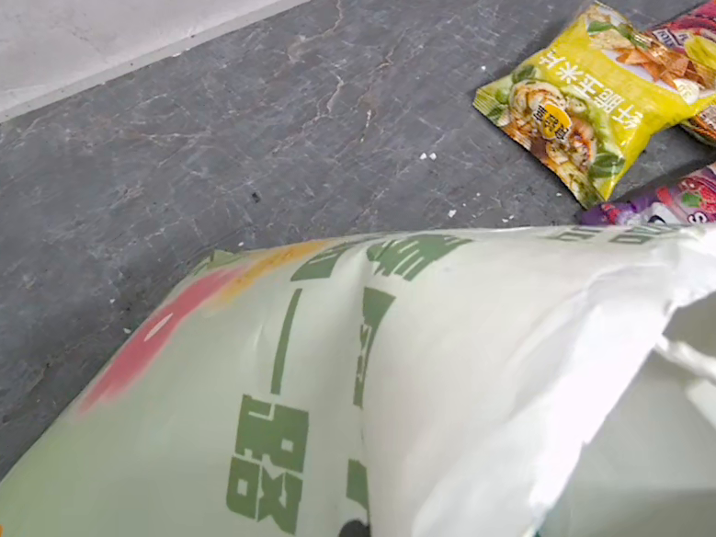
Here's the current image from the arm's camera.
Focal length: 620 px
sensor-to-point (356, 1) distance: 56 cm
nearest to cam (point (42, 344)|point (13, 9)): Point (42, 344)
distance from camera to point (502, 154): 46 cm
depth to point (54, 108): 50 cm
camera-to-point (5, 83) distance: 50 cm
